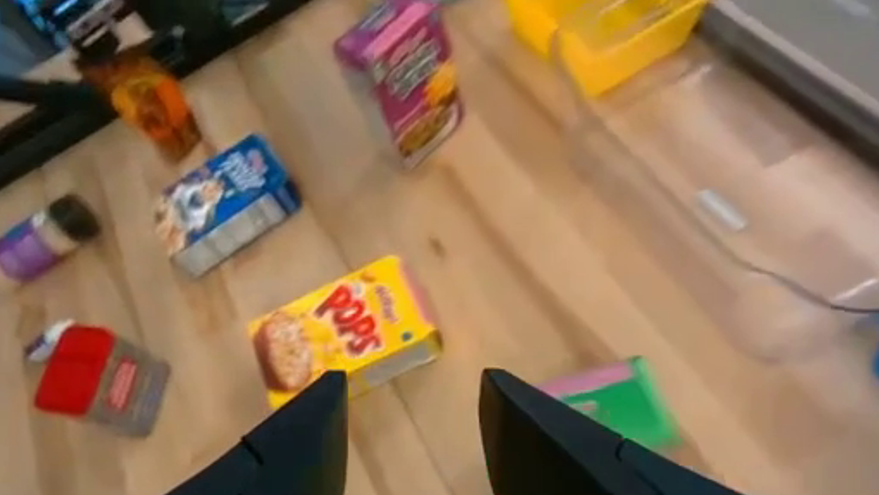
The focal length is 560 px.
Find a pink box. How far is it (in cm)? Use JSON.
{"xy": [393, 50], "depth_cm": 39.6}
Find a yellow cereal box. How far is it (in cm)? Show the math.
Pixel: (359, 326)
Edge pixels: (264, 377), (422, 301)
Apparent size = √((422 - 264)² + (377 - 301)²) = 175 px
Actual size ≈ 12.3 cm
Distance from the camera = focal length × actual size / apparent size = 560 × 12.3 / 175 = 39.4 cm
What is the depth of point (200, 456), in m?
0.43
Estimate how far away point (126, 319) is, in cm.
51.2
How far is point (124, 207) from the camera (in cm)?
57.7
